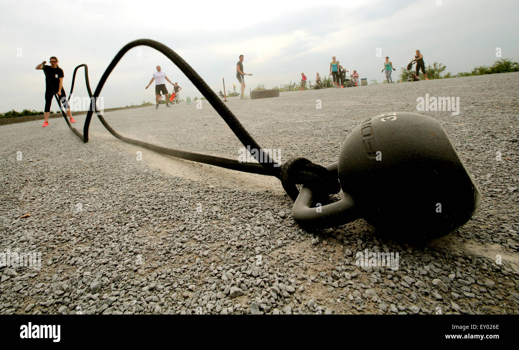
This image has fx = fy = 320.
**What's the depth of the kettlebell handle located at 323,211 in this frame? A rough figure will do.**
54 centimetres

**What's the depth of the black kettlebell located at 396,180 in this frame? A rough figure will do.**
48 centimetres

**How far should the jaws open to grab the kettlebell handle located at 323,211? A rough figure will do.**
10 centimetres

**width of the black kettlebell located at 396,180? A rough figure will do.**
19 centimetres

